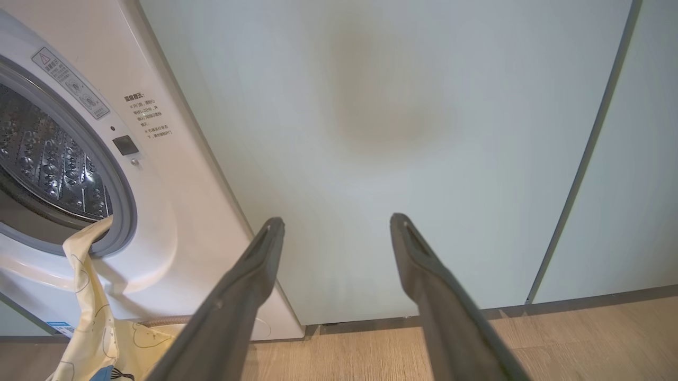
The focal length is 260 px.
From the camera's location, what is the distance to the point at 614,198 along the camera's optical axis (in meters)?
0.32

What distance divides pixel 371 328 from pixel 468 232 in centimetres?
32.3

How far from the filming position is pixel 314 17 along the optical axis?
206 millimetres

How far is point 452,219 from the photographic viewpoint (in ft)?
1.10

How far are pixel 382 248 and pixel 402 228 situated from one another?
0.29m

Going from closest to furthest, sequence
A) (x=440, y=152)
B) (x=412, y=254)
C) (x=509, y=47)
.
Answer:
(x=412, y=254)
(x=509, y=47)
(x=440, y=152)

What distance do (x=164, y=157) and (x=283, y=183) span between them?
0.14 meters

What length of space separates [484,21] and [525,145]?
0.14 meters

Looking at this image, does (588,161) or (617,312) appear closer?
(588,161)

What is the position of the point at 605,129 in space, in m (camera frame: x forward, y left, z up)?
(0.263, -0.286, 0.067)

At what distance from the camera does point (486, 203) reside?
0.32m

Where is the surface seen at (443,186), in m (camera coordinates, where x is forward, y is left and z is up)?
(0.304, -0.125, 0.005)

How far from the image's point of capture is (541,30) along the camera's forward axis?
211mm

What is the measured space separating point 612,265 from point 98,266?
0.87 m

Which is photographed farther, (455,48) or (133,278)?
(133,278)

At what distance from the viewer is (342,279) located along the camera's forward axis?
41.1 centimetres

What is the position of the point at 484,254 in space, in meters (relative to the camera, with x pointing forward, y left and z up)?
(0.376, -0.216, -0.094)

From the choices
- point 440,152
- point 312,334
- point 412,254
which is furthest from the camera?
point 312,334

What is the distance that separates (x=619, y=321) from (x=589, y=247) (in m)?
0.24

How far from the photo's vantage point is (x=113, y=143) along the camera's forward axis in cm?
29.6

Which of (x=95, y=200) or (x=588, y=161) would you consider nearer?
(x=588, y=161)

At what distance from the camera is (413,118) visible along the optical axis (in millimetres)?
256

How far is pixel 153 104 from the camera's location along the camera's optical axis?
25.0cm
